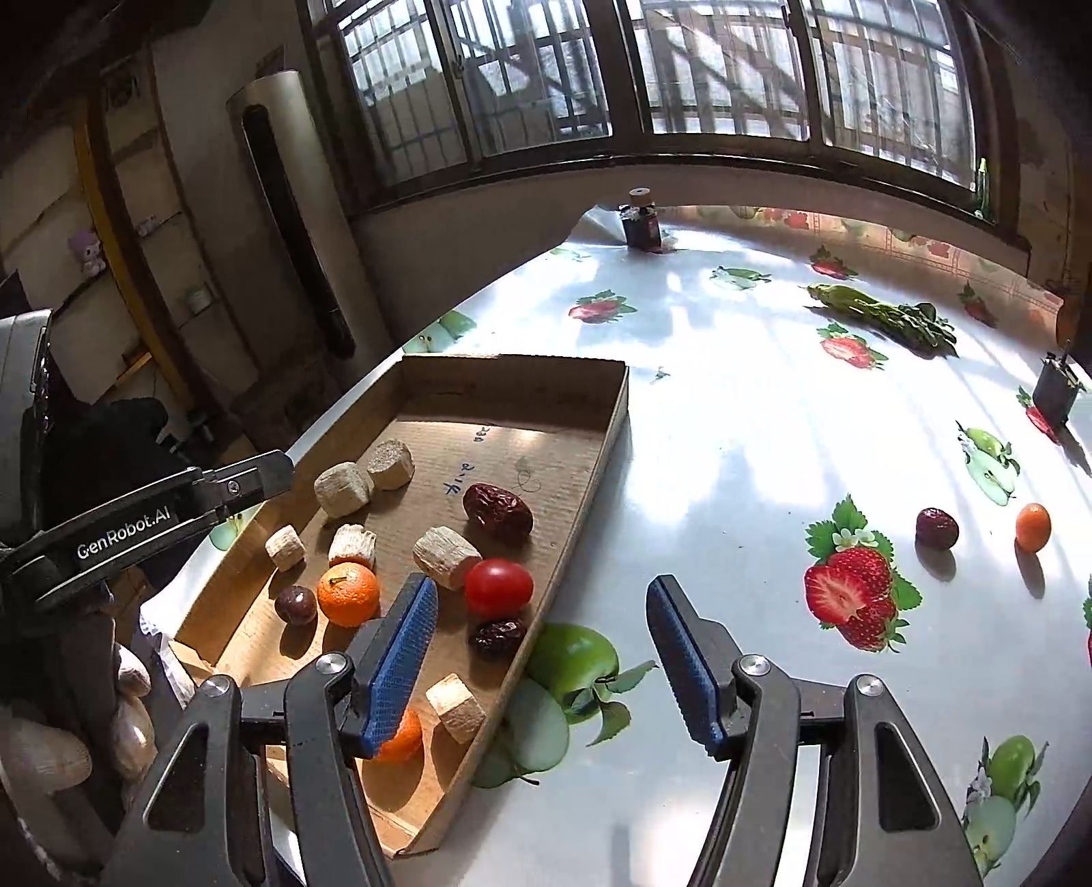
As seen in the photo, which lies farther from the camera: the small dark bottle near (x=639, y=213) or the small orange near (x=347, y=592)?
I'd go with the small dark bottle.
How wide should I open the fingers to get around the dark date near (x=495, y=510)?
I'd estimate 2.5 cm.
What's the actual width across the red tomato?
Close to 3.1 cm.
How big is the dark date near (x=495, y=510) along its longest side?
Looks like 4.3 cm.
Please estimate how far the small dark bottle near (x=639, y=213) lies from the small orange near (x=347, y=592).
Approximately 63.7 cm.
